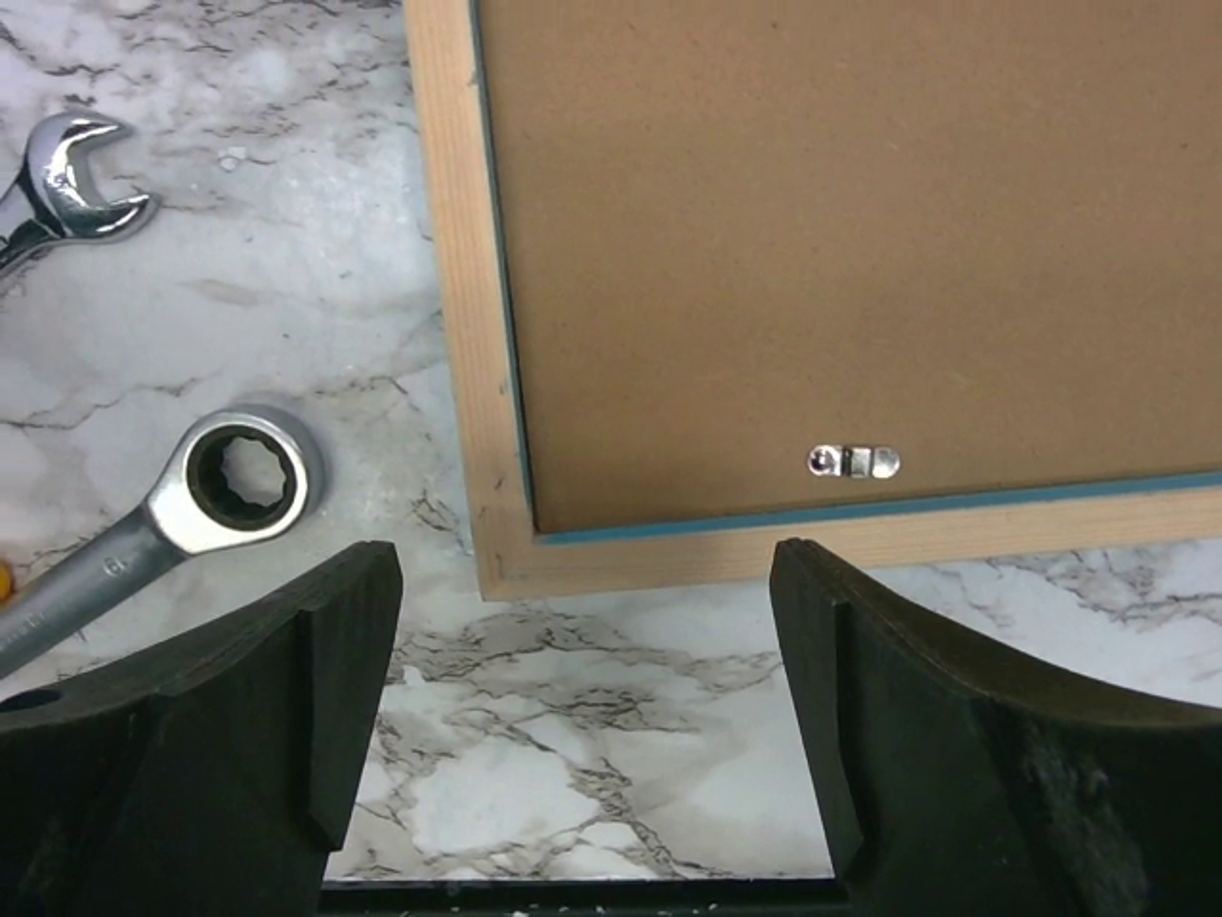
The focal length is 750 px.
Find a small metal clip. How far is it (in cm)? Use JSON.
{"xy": [875, 463], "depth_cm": 19.8}
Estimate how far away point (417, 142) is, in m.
0.18
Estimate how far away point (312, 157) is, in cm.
18.5
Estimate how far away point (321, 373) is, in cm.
19.8
